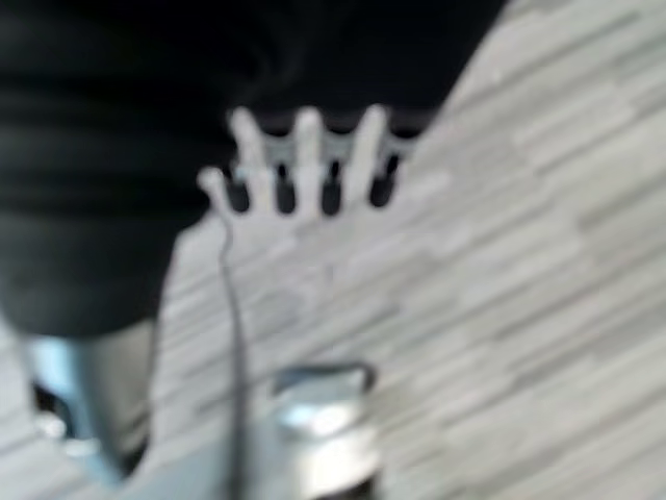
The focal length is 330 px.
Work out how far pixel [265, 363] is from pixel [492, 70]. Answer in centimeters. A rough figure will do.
approx. 66 cm
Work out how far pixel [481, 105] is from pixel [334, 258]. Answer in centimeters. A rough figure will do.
approx. 37 cm
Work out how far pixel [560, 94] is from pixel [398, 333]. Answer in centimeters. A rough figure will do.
approx. 50 cm
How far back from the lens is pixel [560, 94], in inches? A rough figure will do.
approx. 22 in
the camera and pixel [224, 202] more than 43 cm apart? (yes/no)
yes
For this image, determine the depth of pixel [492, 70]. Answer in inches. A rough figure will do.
approx. 23 in
